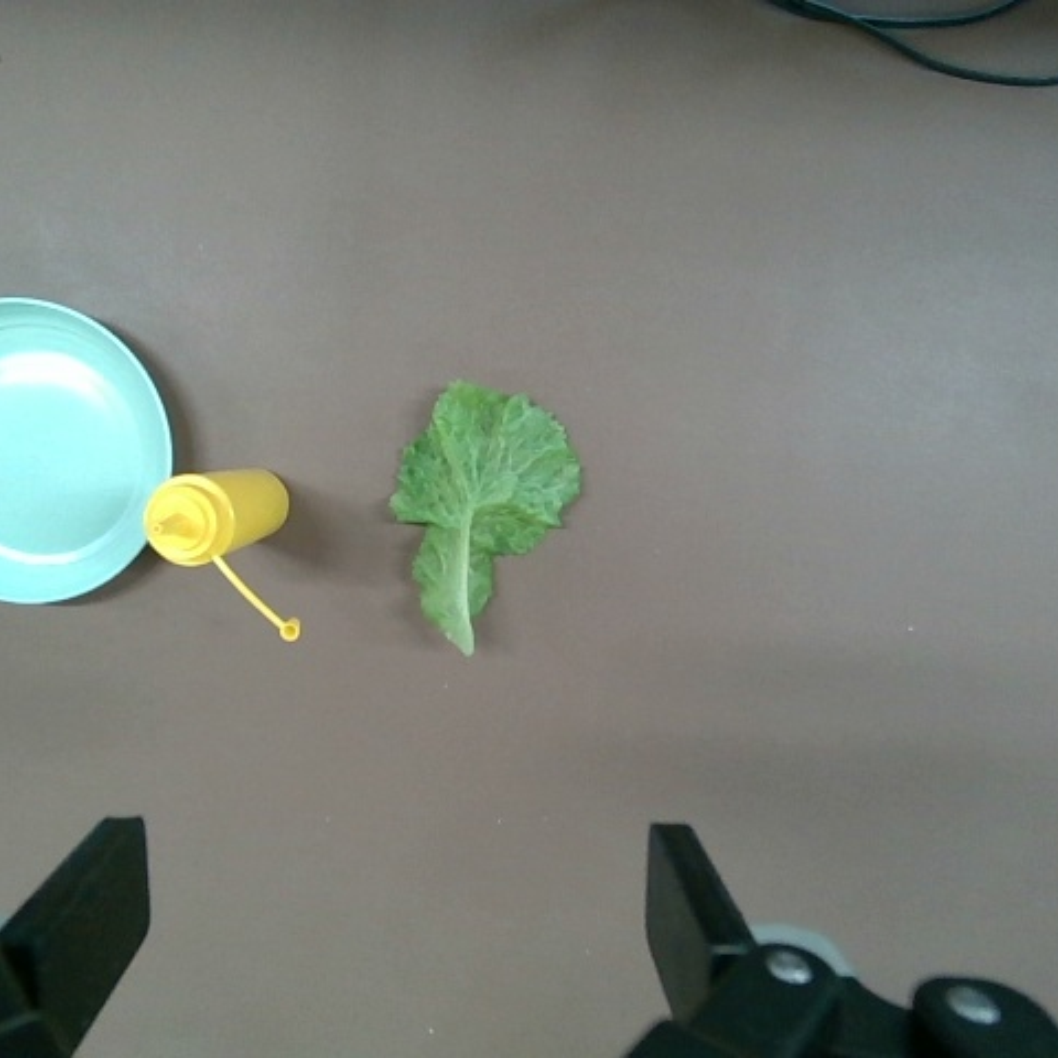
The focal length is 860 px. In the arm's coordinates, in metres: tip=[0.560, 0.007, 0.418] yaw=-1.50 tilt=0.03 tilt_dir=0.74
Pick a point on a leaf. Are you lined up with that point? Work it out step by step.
Leaf: at (488, 474)
Spot straight below the gripper: (452, 571)
Error right in the image ≈ 0.024 m
Error up in the image ≈ 0.061 m
Image right, in the arm's axes = (cos(yaw), sin(yaw)) = (cos(-1.50), sin(-1.50)) = (0.071, -0.997)
Image up, in the arm's axes = (-sin(yaw), cos(yaw)) = (0.997, 0.071)
Move = error right · image right + error up · image up = 0.024 · (0.071, -0.997) + 0.061 · (0.997, 0.071) = (0.063, -0.020) m
Goal = tip + move = (0.560, 0.007) + (0.063, -0.020) = (0.623, -0.013) m
Distance to move = √(0.063² + (-0.020)²) = 0.066 m
Lined up (within 0.02 m)? 0.066 ≥ 0.02, so no
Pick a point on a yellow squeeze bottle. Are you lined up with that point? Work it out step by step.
Yellow squeeze bottle: at (203, 516)
Spot straight below the gripper: (452, 571)
Error right in the image ≈ -0.120 m
Error up in the image ≈ 0.045 m
Image right, in the arm's axes = (cos(yaw), sin(yaw)) = (cos(-1.50), sin(-1.50)) = (0.071, -0.997)
Image up, in the arm's axes = (-sin(yaw), cos(yaw)) = (0.997, 0.071)
Move = error right · image right + error up · image up = -0.120 · (0.071, -0.997) + 0.045 · (0.997, 0.071) = (0.036, 0.123) m
Goal = tip + move = (0.560, 0.007) + (0.036, 0.123) = (0.596, 0.130) m
Distance to move = √(0.036² + 0.123²) = 0.128 m
Lined up (within 0.02 m)? 0.128 ≥ 0.02, so no
